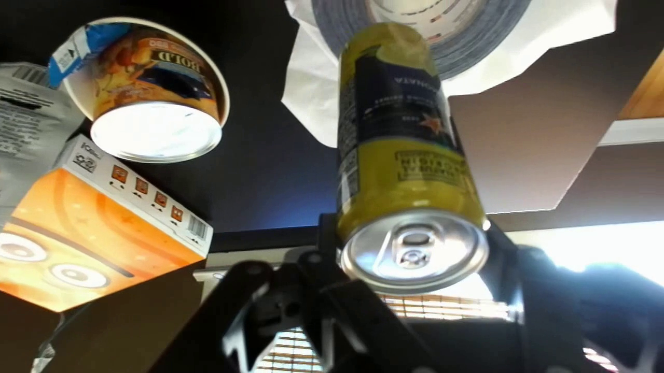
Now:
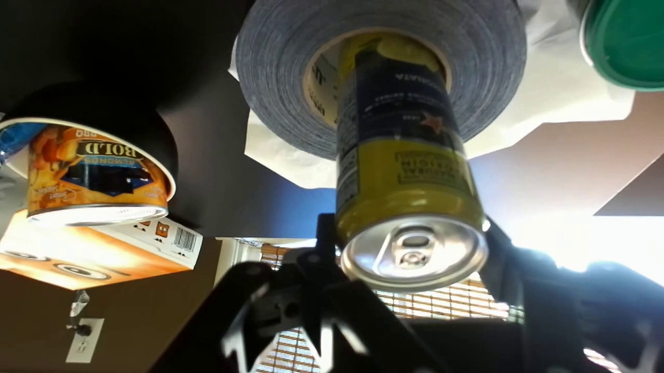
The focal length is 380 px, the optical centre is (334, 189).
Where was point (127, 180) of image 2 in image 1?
[195, 89]
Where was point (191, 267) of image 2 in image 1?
[203, 256]
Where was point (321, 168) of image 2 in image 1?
hidden
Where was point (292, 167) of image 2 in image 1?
[321, 118]
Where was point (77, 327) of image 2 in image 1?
out of view
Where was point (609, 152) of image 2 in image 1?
[596, 85]
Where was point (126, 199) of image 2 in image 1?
[194, 104]
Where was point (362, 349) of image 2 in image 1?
on the gripper
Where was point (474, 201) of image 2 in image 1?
on the gripper
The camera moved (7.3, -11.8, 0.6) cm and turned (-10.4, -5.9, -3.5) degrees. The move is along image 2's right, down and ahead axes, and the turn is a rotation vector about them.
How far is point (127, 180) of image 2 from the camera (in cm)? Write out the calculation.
Same point in image 1: (195, 89)
Lens distortion: small
With the camera's turn undone = (195, 89) rotated by (10.4, 5.9, 3.5) degrees = (239, 8)
Shift in y = 8 − 180 = -172 px
Pixels from centre = 8 − 189 = -181 px
Depth = (focal length × move down − pixels from centre × move ahead) / shift = (380 × (-11.8) − (-181) × 0.6) / (-172) = (-4484 − (-108.6)) / (-172) = -4375.4 / (-172) = 25.4 cm
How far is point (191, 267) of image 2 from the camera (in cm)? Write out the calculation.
Same point in image 1: (203, 256)
Lens distortion: small
With the camera's turn undone = (203, 256) rotated by (10.4, 5.9, 3.5) degrees = (245, 179)
Shift in y = 179 − 267 = -88 px
Pixels from centre = 179 − 189 = -10 px
Depth = (focal length × move down − pixels from centre × move ahead) / shift = (380 × (-11.8) − (-10) × 0.6) / (-88) = (-4484 − (-6)) / (-88) = -4478 / (-88) = 50.9 cm
